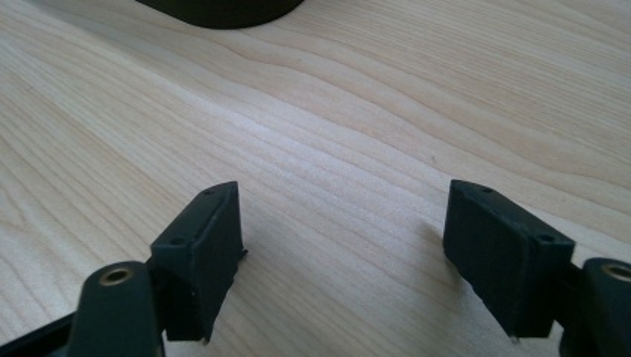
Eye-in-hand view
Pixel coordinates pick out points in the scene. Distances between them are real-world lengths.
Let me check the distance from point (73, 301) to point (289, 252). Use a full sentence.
In the real scene, point (73, 301) and point (289, 252) are separated by 6.6 centimetres, point to point.
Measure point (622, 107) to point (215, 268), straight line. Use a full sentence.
As the crow flies, point (622, 107) to point (215, 268) is 17.2 centimetres.
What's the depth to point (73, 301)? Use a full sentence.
Point (73, 301) has a depth from the camera of 9.6 centimetres.
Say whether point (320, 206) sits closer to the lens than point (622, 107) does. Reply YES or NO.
YES
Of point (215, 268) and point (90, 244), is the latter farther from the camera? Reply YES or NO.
YES
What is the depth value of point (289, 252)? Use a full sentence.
The depth of point (289, 252) is 10.4 centimetres.
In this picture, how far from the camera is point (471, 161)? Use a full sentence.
The image puts point (471, 161) at a depth of 12.2 centimetres.
